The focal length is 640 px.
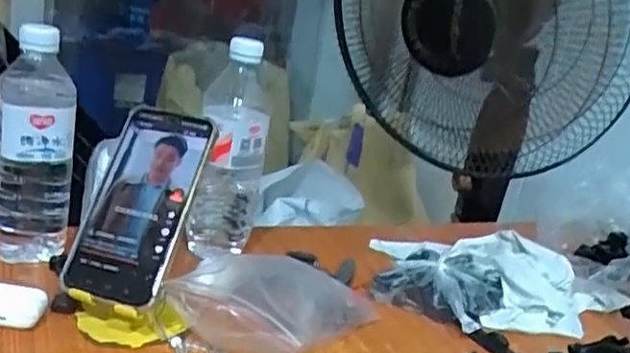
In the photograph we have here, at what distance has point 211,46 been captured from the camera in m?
1.665

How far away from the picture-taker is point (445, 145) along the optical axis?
3.301 ft

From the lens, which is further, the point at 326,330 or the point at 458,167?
the point at 458,167

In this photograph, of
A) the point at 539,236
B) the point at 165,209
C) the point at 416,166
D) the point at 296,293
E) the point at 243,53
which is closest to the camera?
the point at 165,209

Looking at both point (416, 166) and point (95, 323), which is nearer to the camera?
point (95, 323)

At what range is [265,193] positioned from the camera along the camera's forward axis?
4.704ft

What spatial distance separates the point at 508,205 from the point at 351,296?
1.473 feet

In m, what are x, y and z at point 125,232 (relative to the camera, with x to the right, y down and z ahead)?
(-0.152, 0.045, 0.506)

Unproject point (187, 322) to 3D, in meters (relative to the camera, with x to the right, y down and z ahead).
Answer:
(-0.105, 0.120, 0.521)

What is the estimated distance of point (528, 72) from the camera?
96.4 centimetres

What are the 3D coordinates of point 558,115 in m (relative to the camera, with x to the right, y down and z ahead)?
(0.335, -0.084, 0.883)

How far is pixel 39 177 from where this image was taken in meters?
0.557

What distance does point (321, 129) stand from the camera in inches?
65.75

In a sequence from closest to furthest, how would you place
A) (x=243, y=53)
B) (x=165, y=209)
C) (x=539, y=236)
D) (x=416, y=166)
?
1. (x=165, y=209)
2. (x=243, y=53)
3. (x=539, y=236)
4. (x=416, y=166)

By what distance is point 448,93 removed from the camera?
0.991m

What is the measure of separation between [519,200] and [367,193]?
62.4 cm

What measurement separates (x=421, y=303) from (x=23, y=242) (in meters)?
0.387

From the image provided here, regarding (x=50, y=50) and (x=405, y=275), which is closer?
(x=50, y=50)

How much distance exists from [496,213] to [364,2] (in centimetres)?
39.0

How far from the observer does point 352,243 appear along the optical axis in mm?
818

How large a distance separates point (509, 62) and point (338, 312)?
0.544 m

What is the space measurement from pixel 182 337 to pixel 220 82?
0.858 ft

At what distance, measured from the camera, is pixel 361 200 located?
1506 millimetres
